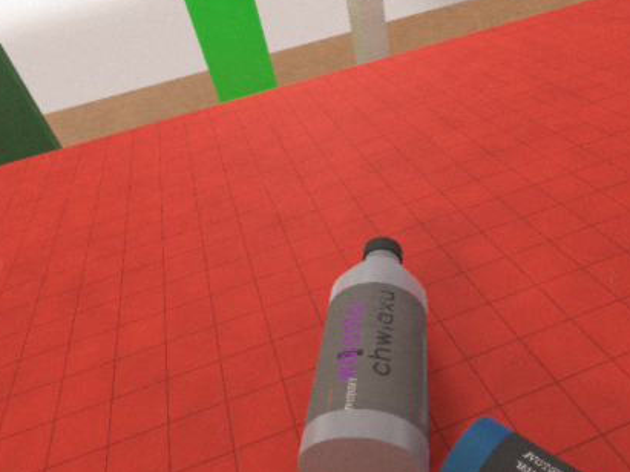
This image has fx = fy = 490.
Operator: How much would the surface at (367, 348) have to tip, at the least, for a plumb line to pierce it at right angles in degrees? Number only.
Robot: 5
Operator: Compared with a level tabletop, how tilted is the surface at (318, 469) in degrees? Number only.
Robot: 90
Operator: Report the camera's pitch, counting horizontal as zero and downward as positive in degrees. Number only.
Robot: 34
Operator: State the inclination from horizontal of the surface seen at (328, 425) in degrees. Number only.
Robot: 22
